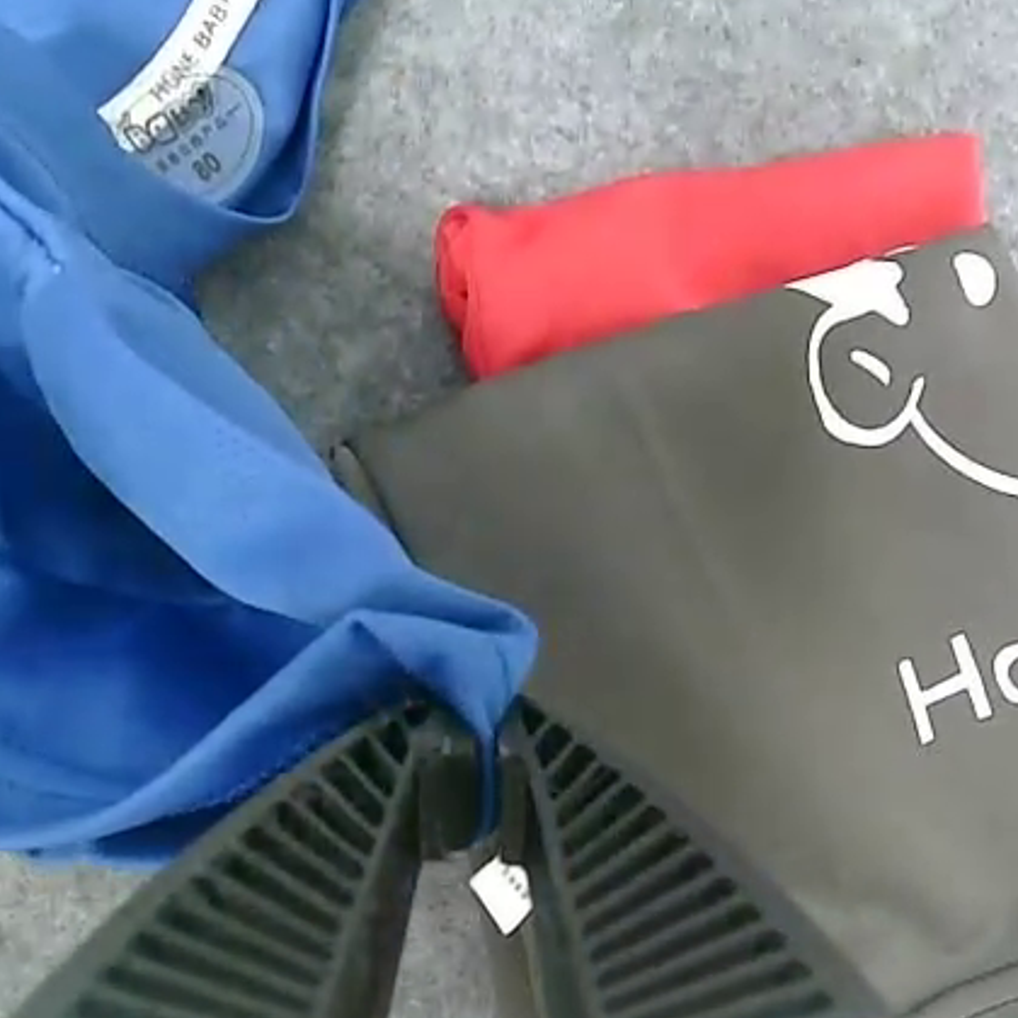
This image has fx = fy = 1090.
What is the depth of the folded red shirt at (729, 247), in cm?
27.8
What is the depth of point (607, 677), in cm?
19.6
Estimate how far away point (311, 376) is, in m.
0.26
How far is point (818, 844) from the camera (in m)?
0.22
